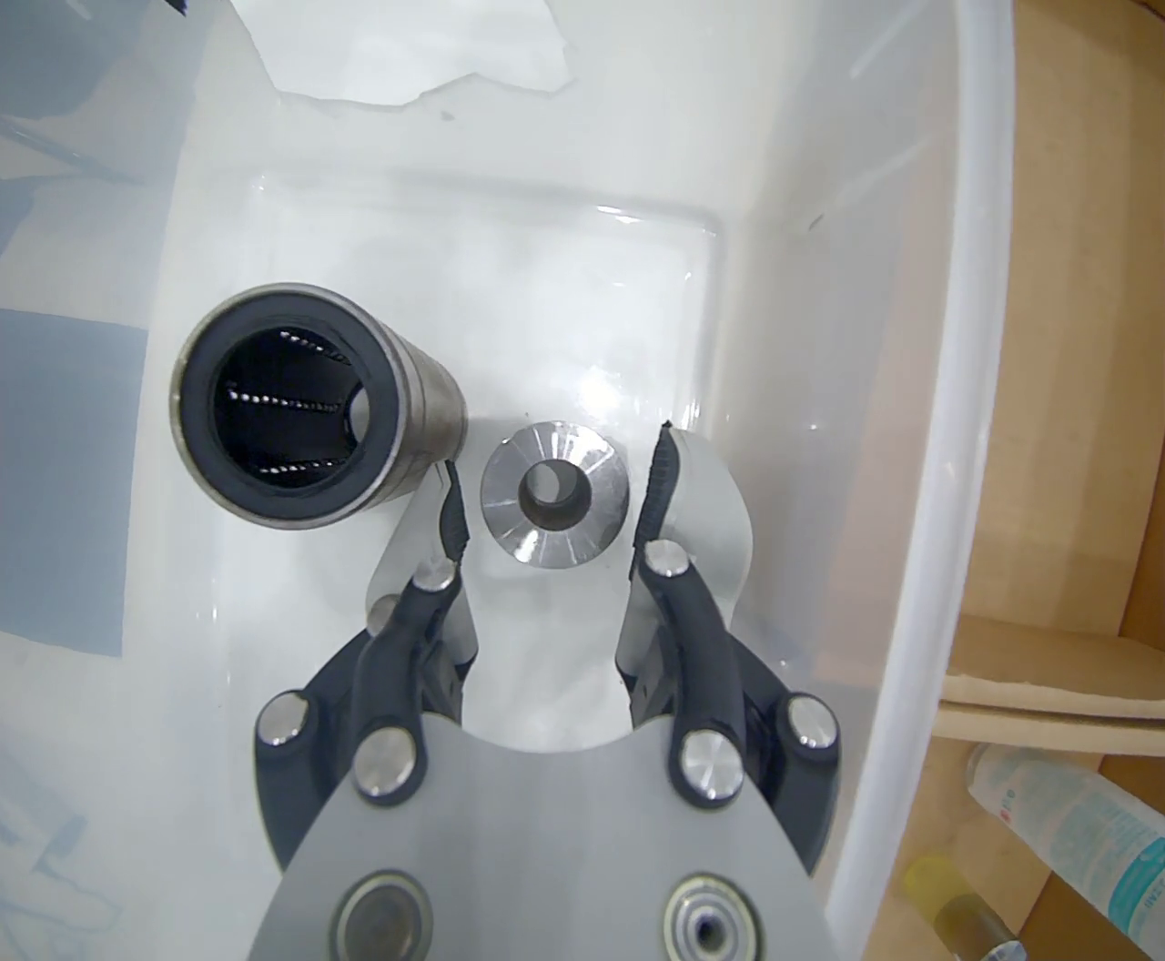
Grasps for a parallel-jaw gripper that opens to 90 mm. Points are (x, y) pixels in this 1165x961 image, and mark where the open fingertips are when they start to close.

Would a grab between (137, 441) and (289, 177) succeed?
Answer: No

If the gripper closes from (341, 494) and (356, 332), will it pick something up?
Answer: No

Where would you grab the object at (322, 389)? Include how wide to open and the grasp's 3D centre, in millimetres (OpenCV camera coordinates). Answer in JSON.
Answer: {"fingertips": [[337, 548], [361, 276]], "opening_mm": 75, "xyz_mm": [-61, -14, 117]}

